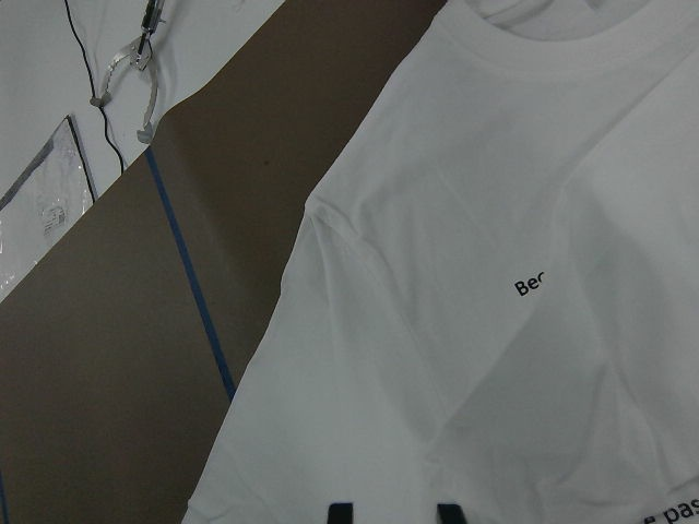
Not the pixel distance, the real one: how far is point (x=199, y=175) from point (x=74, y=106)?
47.2cm.

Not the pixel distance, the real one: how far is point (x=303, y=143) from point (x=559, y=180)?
20.3cm.

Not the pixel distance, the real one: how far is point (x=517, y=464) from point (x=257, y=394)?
20.7cm.

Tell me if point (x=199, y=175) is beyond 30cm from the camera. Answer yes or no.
Yes.

